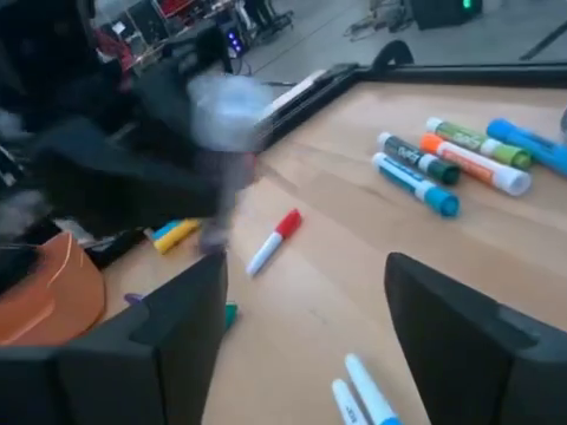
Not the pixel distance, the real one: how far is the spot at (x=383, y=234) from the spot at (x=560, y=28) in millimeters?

2713 mm.

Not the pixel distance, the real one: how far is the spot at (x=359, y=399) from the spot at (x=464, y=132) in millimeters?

262 mm.

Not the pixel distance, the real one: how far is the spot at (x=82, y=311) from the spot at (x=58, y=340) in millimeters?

40 mm.

